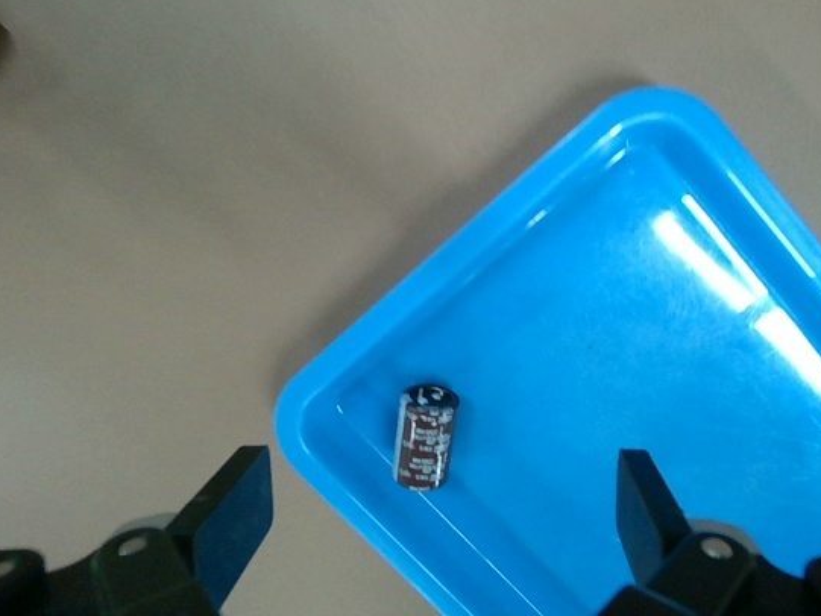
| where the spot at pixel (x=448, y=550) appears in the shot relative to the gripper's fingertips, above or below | below |
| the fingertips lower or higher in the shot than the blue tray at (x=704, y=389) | lower |
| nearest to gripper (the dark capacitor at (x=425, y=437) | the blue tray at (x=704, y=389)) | the dark capacitor |
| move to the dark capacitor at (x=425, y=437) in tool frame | 1.7 cm to the left / 3.7 cm down / 12.2 cm forward |
